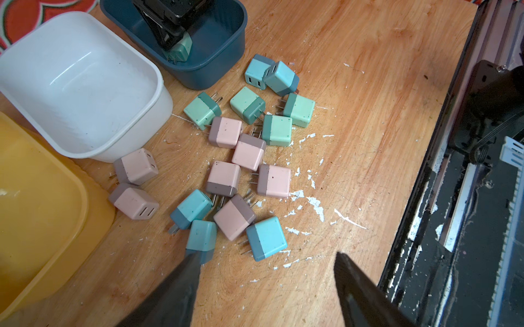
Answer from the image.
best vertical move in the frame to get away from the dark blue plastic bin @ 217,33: down
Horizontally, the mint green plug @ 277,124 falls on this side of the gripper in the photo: right
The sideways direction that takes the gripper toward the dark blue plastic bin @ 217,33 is left.
